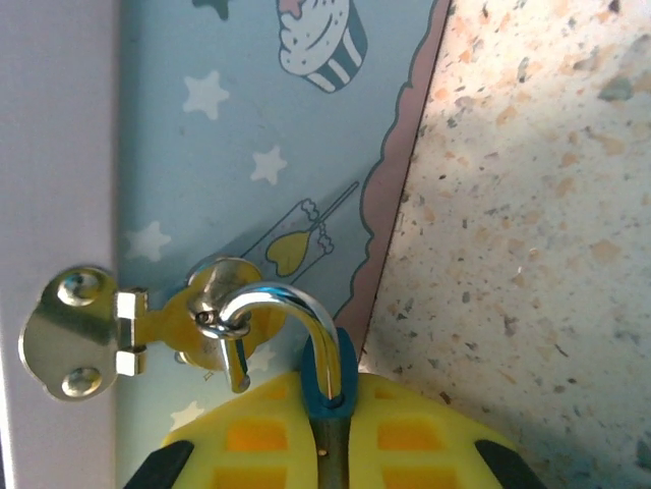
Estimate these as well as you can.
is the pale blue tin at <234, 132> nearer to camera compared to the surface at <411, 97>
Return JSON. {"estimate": true}
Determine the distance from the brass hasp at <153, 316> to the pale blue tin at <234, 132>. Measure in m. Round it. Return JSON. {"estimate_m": 0.03}
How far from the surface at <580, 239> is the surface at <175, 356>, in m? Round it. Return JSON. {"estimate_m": 0.07}
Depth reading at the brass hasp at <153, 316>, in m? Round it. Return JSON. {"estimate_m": 0.06}
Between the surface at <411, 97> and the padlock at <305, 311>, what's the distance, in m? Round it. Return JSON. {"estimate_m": 0.05}
